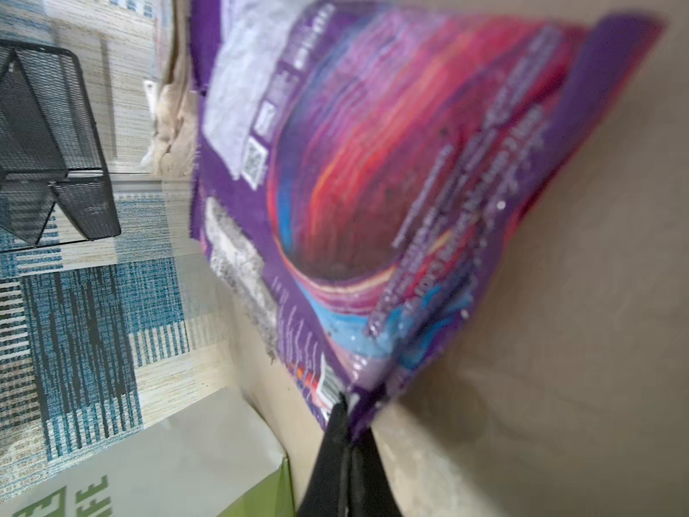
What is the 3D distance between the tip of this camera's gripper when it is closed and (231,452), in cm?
16.0

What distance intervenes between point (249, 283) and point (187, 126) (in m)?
0.122

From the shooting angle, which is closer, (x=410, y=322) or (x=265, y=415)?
(x=410, y=322)

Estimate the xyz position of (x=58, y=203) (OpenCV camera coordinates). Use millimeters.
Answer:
(-309, -56, 316)

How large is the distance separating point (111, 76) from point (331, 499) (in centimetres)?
48.5

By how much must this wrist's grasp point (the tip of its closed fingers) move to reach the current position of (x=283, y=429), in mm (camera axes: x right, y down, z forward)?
(-41, 61, 107)

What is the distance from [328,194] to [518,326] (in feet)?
0.170

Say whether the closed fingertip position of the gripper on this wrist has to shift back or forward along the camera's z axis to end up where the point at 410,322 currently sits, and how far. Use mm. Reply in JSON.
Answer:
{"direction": "back", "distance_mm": 27}

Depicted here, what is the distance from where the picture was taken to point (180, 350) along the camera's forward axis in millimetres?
674

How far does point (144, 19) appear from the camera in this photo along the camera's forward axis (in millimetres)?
294

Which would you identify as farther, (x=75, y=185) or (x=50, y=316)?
(x=50, y=316)

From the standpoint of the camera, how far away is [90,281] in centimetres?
60.0

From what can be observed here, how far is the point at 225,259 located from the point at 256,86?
0.224 feet

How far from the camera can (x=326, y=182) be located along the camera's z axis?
0.072m

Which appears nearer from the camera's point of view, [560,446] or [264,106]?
[560,446]

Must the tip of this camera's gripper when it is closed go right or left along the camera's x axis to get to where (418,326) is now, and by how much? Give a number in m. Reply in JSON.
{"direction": "right", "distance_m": 0.018}

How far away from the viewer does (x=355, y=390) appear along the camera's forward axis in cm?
8.0

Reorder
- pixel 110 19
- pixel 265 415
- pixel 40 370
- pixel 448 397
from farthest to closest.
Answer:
pixel 40 370 > pixel 110 19 > pixel 265 415 > pixel 448 397

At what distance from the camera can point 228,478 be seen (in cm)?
18.9

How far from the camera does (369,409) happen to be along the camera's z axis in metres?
0.081

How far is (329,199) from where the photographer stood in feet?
0.238

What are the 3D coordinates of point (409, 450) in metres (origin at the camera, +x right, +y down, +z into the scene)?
(0.022, 0.061, 0.099)

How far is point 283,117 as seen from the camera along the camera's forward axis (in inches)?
3.17

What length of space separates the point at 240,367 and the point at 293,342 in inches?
8.23

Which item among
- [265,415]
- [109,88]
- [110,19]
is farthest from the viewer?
[109,88]

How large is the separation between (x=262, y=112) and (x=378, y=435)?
0.373 ft

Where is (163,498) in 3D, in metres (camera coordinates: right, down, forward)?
(-0.109, 0.135, 0.178)
